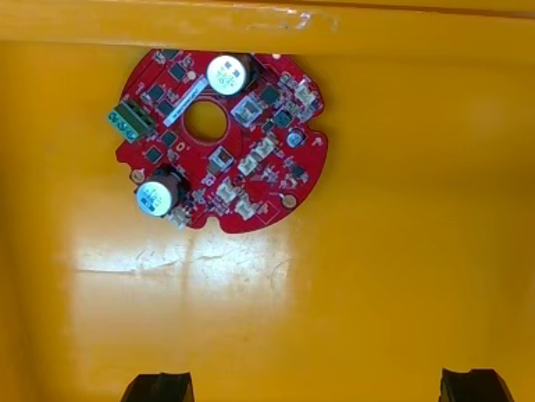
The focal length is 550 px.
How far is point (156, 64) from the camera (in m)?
0.223
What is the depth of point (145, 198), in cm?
23.2
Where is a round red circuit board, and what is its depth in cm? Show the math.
Pixel: (221, 141)
Edges: (123, 138), (327, 148)
Apparent size = √((327 − 123)² + (148 − 138)²) = 204 px
Actual size ≈ 8.5 cm
Depth = focal length × actual size ÷ apparent size = 550 × 8.5 ÷ 204 = 22.9 cm
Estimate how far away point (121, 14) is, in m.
0.159
